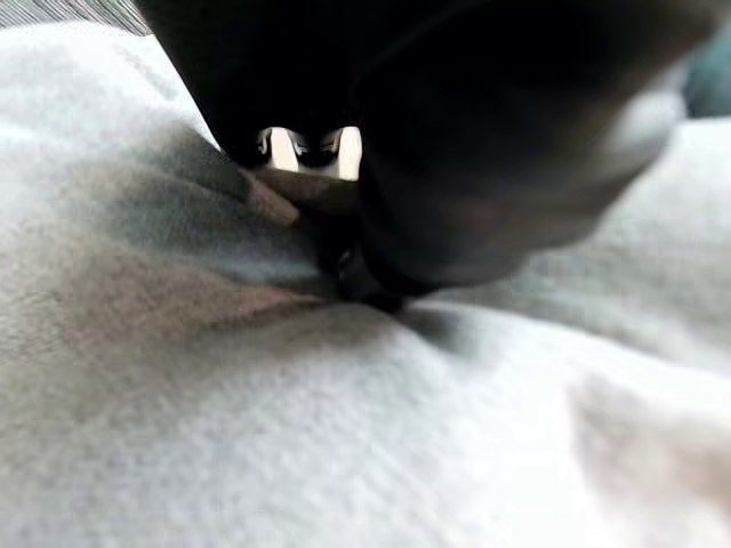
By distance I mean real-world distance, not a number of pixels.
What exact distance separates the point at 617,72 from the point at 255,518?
0.299 feet

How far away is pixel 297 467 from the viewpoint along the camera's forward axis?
77 millimetres

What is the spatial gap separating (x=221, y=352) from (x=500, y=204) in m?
0.076

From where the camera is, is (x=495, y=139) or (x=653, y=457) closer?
(x=495, y=139)

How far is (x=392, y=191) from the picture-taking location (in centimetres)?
7.3

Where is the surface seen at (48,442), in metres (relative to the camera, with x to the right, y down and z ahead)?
(-0.066, 0.030, 0.072)

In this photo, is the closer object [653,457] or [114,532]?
[114,532]

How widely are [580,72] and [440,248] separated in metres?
0.041

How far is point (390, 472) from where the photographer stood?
0.268ft

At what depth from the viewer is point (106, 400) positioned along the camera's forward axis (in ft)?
0.261

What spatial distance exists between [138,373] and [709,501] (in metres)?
0.142

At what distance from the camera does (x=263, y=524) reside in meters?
0.069

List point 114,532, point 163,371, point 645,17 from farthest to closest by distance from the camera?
1. point 163,371
2. point 114,532
3. point 645,17

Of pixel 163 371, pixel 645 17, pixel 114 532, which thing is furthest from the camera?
pixel 163 371

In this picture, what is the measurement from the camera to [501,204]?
0.209ft

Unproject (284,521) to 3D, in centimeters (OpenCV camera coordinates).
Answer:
(-1.8, 4.4, 7.1)

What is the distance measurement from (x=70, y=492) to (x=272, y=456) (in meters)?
0.036

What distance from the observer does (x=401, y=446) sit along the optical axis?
85 millimetres

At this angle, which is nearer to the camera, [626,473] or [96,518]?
[96,518]

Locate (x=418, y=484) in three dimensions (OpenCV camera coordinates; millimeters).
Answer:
(10, 43, 81)

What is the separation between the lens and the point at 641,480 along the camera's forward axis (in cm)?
8.7

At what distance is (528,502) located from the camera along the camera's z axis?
0.084 metres
